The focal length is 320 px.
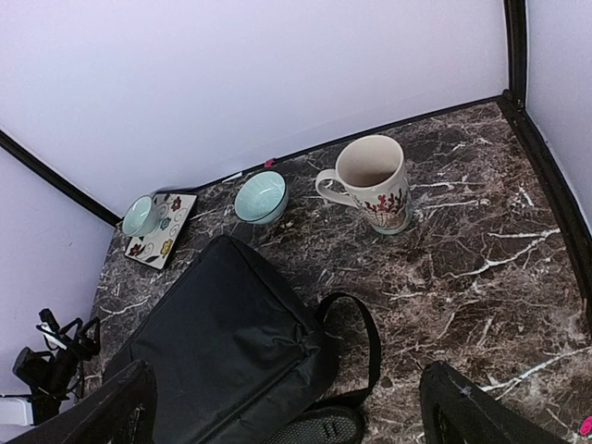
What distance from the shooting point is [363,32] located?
1.521 feet

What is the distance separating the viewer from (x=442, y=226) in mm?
449

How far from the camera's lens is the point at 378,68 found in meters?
0.521

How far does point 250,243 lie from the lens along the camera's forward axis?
0.618 m

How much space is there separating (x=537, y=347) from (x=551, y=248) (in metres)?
0.143

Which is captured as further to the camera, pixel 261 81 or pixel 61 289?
pixel 61 289

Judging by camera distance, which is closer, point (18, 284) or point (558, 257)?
point (558, 257)

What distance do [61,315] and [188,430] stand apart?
2.148 ft

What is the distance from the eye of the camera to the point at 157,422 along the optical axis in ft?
1.204

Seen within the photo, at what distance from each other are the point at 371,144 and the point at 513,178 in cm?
25.2

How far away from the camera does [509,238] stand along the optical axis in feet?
1.259

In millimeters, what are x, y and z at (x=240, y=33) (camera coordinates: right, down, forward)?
(-82, -326, 477)

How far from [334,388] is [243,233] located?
35.2 centimetres

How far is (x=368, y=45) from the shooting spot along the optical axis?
48.3 centimetres

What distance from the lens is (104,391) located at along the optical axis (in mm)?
70

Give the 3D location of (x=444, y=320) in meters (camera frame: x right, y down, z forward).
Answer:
(0.212, 0.132, 0.379)

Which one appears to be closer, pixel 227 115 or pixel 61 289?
pixel 227 115

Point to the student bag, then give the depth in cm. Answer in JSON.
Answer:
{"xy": [222, 351], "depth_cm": 38.8}
